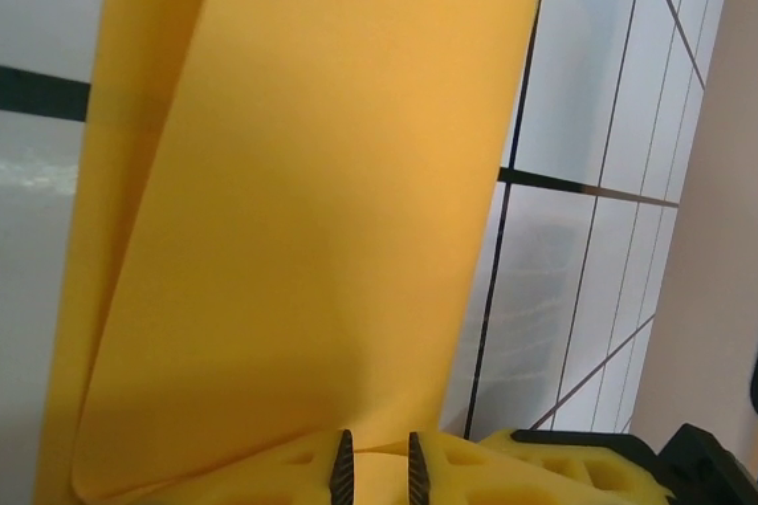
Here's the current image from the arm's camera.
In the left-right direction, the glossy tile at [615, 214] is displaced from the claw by twelve centimetres right.
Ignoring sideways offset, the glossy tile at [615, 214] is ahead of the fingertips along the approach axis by eighteen centimetres.
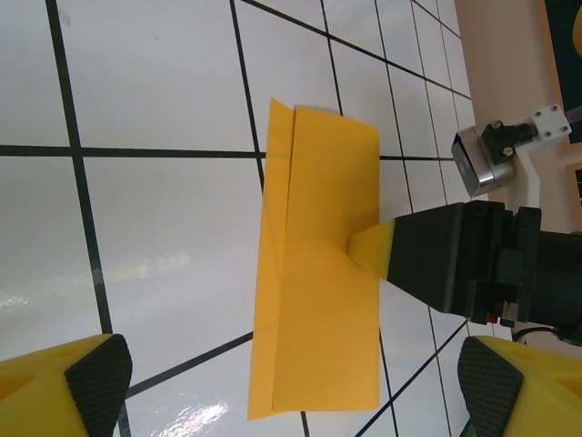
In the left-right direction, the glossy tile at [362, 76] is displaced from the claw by six centimetres right.
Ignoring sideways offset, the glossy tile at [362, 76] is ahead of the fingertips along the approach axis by twenty-eight centimetres.
